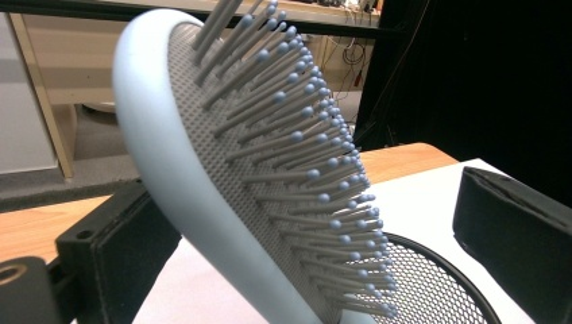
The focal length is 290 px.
(1) Which one is deeper in the image, the point at (437, 257) or the point at (62, 170)?
Solution: point at (62, 170)
(2) Range to the point at (516, 50) in cm? Roughly is fine. Digits only.
Solution: 104
(3) Depth to the point at (234, 280), please. [cm] Roughly is fine. Digits only.
Solution: 6
(4) Can you tell how far the point at (105, 47) is from the camera in cm? Roughly is fine. Digits only.
Solution: 104
(5) Between the point at (456, 74) and the point at (428, 178), what's closest to the camera?
Solution: point at (428, 178)
